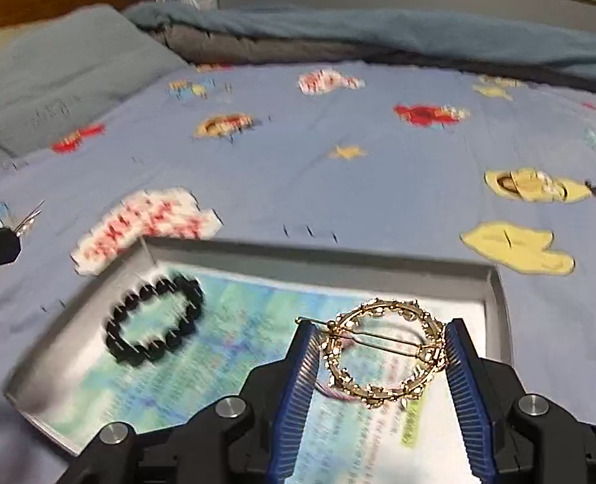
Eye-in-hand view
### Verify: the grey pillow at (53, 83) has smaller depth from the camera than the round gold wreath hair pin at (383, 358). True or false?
false

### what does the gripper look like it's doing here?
Holding a gold hair pin over a tray

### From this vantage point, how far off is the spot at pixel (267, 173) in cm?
about 48.0 cm

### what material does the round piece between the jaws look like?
Gold-coloured metal

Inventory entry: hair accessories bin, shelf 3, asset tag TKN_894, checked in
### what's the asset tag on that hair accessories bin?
TKN_894

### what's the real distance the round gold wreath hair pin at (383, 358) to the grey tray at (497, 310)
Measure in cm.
about 7.5 cm

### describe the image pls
A black and blue gripper holds a round gold hair accessory above a grey tray with a black beaded bracelet in it, all on a blue bed sheet with cartoon prints.

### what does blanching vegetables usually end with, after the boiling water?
A plunge into ice water

